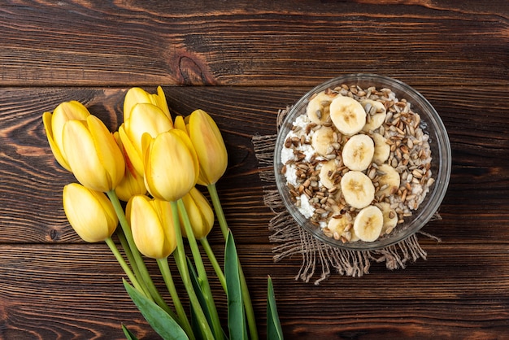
[request] What distance is the green stem @ 134,248 from the camera at? Reply in plain English.
[reply] Close to 67 cm.
[request] What's the distance from my viewpoint to the glass bowl @ 435,167? Reply in plain English.
[reply] Approximately 68 cm.
[request] how far apart the yellow tulip @ 93,154 and the bowl of oatmeal @ 362,162
Reply in plain English.
[reply] Roughly 21 cm in a straight line.
